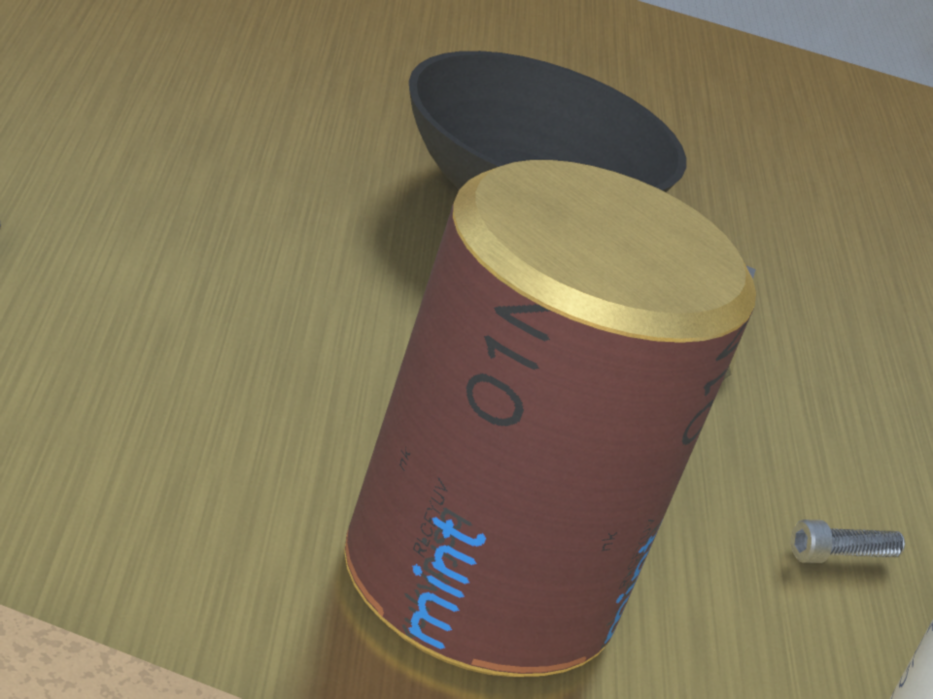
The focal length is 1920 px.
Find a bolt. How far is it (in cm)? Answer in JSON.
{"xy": [842, 542], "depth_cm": 55.3}
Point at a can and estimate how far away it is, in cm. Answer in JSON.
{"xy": [543, 415], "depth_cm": 42.9}
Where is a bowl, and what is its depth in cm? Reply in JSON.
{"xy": [535, 119], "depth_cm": 72.7}
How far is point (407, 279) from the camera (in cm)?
62.6
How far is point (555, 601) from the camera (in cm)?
45.8
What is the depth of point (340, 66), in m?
0.75
